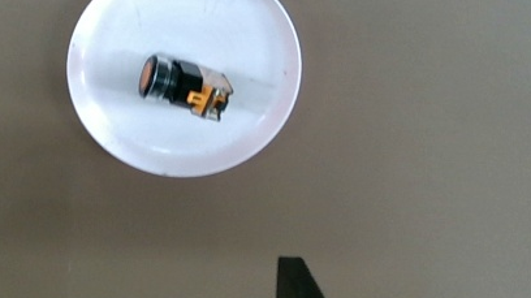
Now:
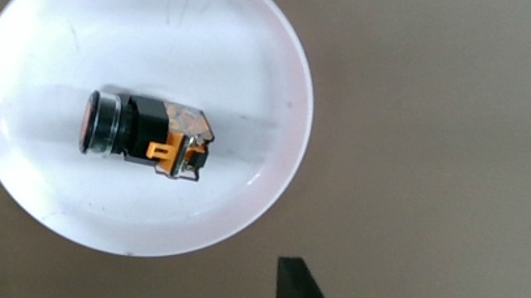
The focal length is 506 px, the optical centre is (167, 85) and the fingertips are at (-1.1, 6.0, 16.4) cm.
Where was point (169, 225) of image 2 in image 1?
[195, 154]
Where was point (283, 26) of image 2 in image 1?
[284, 18]
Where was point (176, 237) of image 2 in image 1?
[199, 163]
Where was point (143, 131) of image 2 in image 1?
[186, 84]
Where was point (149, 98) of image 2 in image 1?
[187, 62]
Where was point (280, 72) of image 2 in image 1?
[280, 50]
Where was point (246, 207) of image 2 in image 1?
[249, 144]
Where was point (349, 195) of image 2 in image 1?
[323, 141]
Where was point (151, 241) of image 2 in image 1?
[181, 165]
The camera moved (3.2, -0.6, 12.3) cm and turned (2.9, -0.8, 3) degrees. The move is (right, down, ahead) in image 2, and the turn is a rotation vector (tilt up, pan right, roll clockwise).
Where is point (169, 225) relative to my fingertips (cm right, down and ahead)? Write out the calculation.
In image 1: (195, 154)
Lens distortion: small
With the camera's turn undone = (195, 154) rotated by (-2.9, 0.8, -3) degrees = (207, 179)
Shift in y = 179 - 225 = -46 px
Pixels from centre = 179 - 85 = 94 px
Depth = (focal length * move down - pixels from centre * move ahead) / shift = (506 * (-0.6) - 94 * 12.3) / (-46) = (-303.6 - 1156.2) / (-46) = -1459.8 / (-46) = 31.7 cm
Right of the camera = (x - centre x) * depth / focal length = (169 - 167) * 31.7 / 506 = 0.1 cm
Down from the camera = (y - centre y) * depth / focal length = (225 - 85) * 31.7 / 506 = 8.8 cm
Offset = (right, down, depth) - fingertips = (0.1, 8.8, 31.7) - (-1.1, 6.0, 16.4) = (1.2, 2.8, 15.3) cm
Between the fingers? no
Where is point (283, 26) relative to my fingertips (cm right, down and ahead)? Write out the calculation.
In image 1: (284, 18)
Lens distortion: small, but there's too little parallax to triangulate reliably
Estimated depth: about 26.3 cm
Right of the camera = (x - centre x) * depth / focal length = (283 - 167) * 26.3 / 506 = 6.0 cm
Down from the camera = (y - centre y) * depth / focal length = (26 - 85) * 26.3 / 506 = -3.1 cm
Offset = (right, down, depth) - fingertips = (6.0, -3.1, 26.3) - (-1.1, 6.0, 16.4) = (7.1, -9.1, 9.9) cm
Between the fingers? no
